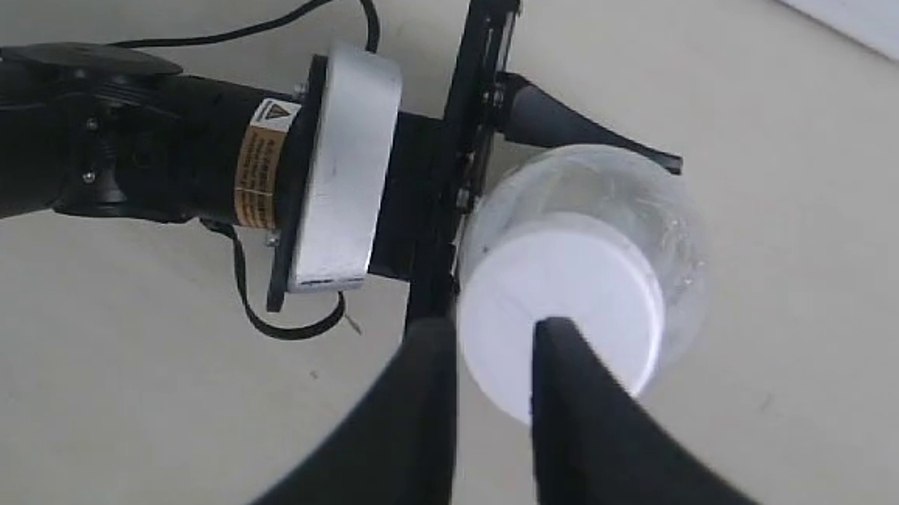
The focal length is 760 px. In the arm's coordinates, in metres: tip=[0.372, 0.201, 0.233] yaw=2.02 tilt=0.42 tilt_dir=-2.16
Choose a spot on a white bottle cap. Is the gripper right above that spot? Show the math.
White bottle cap: pixel (572, 266)
Spot straight below the gripper: (530, 332)
Offset right in the image ≈ 0.009 m
Offset up in the image ≈ 0.014 m
Image right, in the arm's axes = (cos(yaw), sin(yaw)) = (cos(2.02), sin(2.02)) = (-0.434, 0.901)
Image up, in the arm's axes = (-sin(yaw), cos(yaw)) = (-0.901, -0.434)
Move = offset right × image right + offset up × image up = 0.009 × (-0.434, 0.901) + 0.014 × (-0.901, -0.434) = (-0.017, 0.002) m
Goal = tip + move = (0.372, 0.201) + (-0.017, 0.002) = (0.355, 0.203) m
Length of the move = √((-0.017)² + 0.002²) = 0.017 m
Lined up (within 0.02 m)? 0.017 < 0.02, so yes
